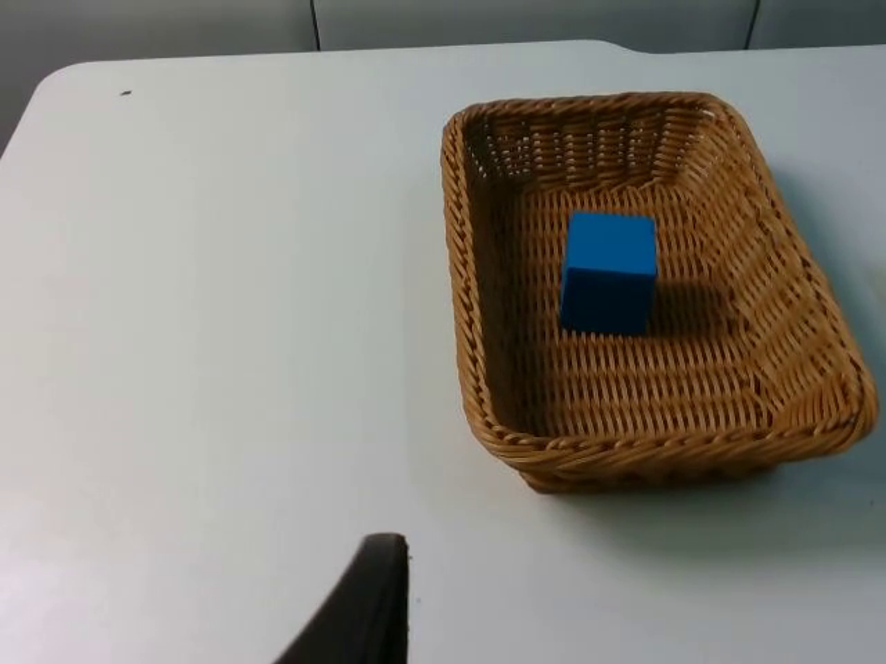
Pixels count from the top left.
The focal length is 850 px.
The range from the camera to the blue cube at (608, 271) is 47.7cm.
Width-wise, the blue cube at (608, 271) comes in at 5.2cm.
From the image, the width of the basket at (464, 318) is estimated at 19.9cm.
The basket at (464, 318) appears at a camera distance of 45.4cm.
